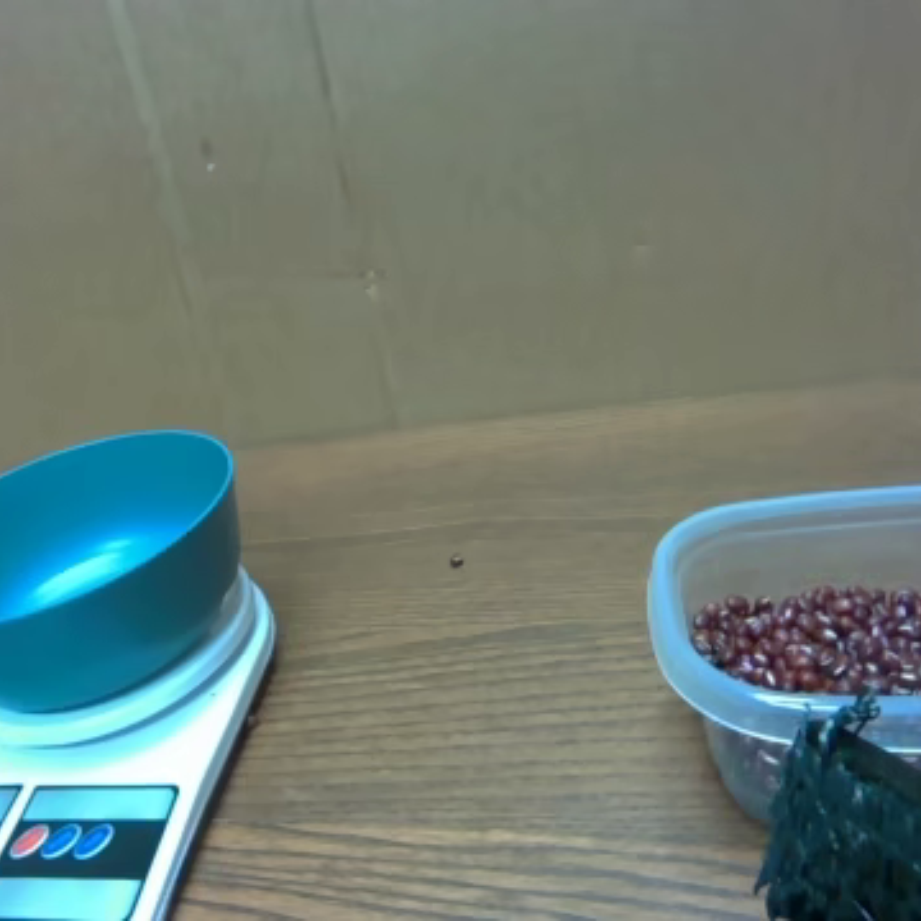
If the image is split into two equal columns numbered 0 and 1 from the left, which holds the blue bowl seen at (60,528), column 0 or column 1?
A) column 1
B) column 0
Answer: B) column 0
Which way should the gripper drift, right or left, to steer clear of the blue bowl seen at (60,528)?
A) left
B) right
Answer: B) right
